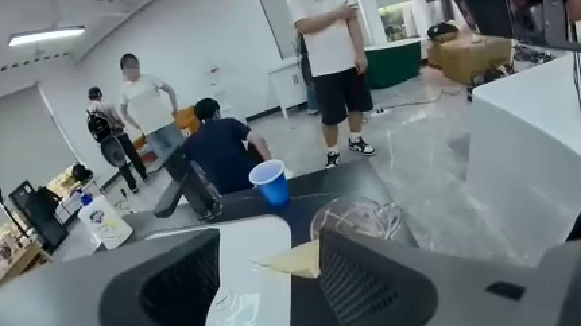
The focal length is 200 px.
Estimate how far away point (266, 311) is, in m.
0.218
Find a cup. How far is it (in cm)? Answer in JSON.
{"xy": [267, 175], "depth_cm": 39.7}
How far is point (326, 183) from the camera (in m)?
0.405
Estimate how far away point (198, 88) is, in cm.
341.3
